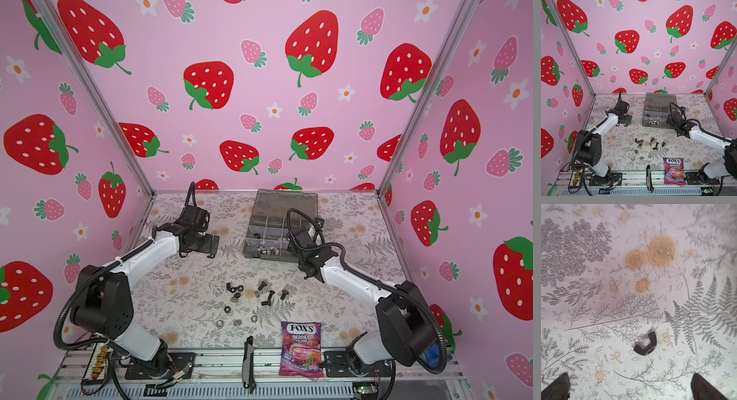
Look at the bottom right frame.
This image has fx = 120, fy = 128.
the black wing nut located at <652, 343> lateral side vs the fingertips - Right
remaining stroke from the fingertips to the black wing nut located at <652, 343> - 73 mm
